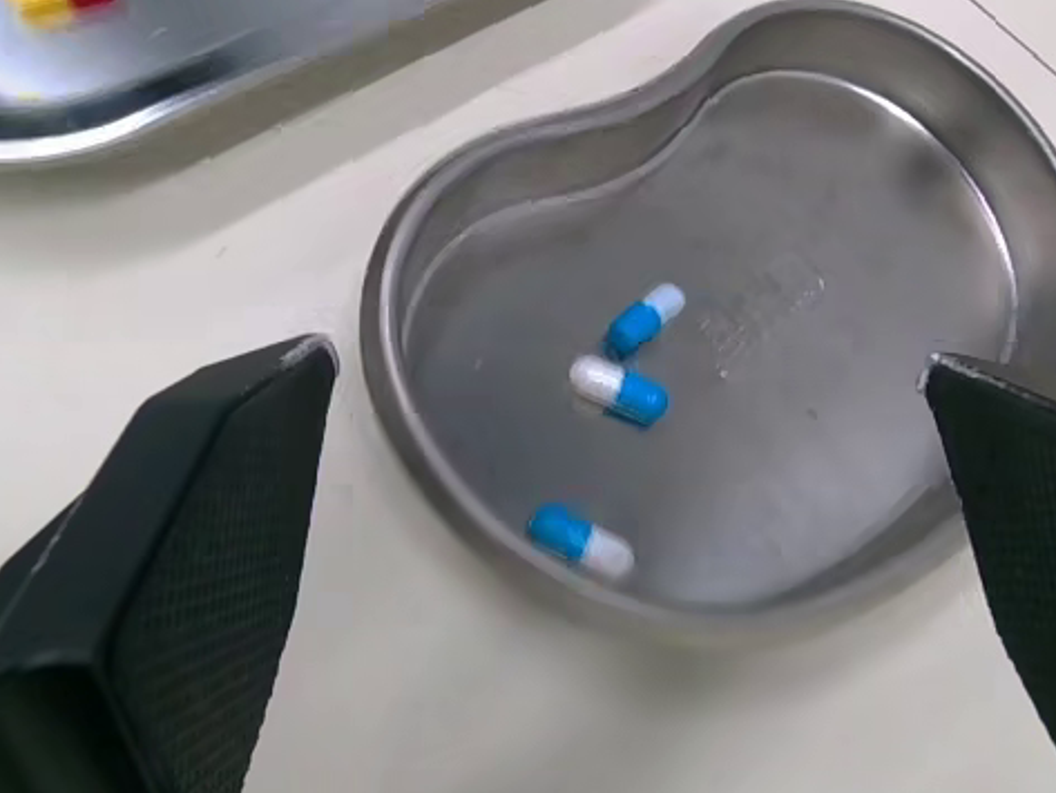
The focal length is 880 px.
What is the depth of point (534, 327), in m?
0.191
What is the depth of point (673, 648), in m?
0.163
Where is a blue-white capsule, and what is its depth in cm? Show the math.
Position in the image: (624, 394)
Edge pixels: (571, 366), (663, 412)
Span in the image = sqrt((663 - 571)^2 + (412 - 366)^2) = 103 px
Actual span: about 2.1 cm
Distance = focal length * actual span / span in the image = 880 * 2.1 / 103 = 17.9 cm
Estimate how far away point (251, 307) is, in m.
0.174
